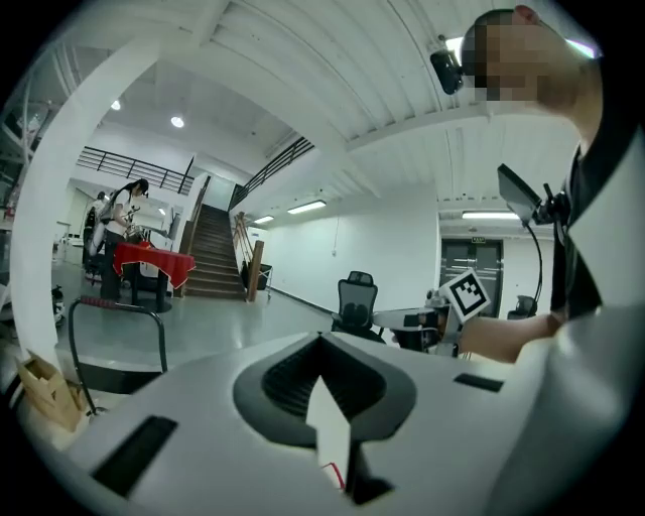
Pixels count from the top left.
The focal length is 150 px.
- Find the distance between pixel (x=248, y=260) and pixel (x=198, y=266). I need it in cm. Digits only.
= 114.4
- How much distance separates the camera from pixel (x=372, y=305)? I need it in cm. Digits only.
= 178.8
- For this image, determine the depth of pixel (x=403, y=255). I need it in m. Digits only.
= 2.246
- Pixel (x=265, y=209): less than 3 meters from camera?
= No
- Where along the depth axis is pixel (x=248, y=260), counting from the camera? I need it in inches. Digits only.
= 134.3
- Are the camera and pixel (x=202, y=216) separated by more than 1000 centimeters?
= No
